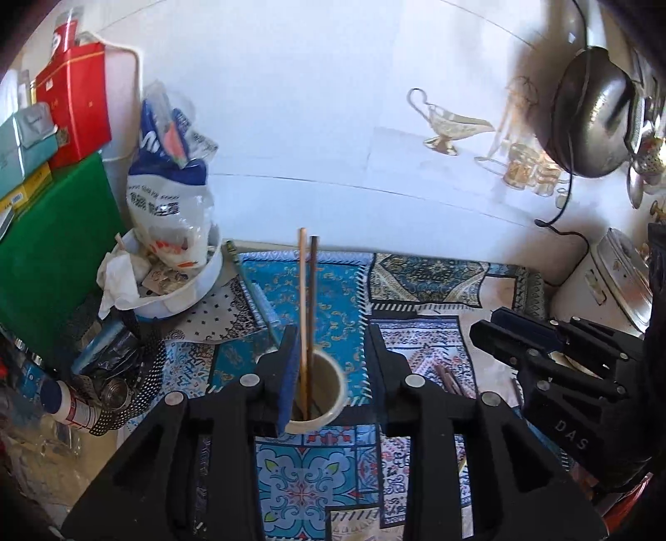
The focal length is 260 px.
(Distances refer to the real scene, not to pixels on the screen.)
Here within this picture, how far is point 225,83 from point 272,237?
0.263m

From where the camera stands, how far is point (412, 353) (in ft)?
1.227

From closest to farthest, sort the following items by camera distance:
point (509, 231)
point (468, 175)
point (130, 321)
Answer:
point (130, 321) → point (468, 175) → point (509, 231)

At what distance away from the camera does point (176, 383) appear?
0.282 metres

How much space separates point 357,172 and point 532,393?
0.329 meters

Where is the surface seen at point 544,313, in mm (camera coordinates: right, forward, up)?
(463, 413, -100)

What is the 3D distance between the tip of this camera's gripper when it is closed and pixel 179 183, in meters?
0.229

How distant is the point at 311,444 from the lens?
264 mm

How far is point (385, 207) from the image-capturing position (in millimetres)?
379

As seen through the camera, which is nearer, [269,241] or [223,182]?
[223,182]

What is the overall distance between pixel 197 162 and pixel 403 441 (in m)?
0.415

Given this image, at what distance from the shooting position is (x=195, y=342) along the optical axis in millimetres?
306

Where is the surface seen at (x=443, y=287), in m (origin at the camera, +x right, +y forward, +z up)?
(0.218, 0.475, -0.038)

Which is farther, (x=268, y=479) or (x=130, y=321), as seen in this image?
(x=130, y=321)

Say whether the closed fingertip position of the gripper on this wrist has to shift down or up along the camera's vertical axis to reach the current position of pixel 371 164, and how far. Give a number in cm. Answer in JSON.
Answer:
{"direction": "up", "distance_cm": 17.7}

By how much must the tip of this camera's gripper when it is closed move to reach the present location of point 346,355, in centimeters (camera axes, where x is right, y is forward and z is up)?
(2.0, 22.9, -9.3)

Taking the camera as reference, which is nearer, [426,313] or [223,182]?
[223,182]

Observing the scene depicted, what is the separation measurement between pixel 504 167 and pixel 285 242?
38.5 cm

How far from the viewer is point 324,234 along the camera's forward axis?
41.9cm

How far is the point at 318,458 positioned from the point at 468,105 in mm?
487

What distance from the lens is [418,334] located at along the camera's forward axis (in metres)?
0.399

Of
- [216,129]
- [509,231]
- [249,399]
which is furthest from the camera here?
[509,231]

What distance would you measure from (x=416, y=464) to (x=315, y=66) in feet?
1.133

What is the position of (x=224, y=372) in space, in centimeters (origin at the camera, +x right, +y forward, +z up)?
(-15.2, 31.2, -14.6)

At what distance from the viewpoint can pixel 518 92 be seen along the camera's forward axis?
217 millimetres

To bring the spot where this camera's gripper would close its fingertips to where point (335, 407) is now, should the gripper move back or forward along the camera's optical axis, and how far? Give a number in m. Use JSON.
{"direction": "forward", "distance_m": 0.090}

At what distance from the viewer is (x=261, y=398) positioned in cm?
7.1
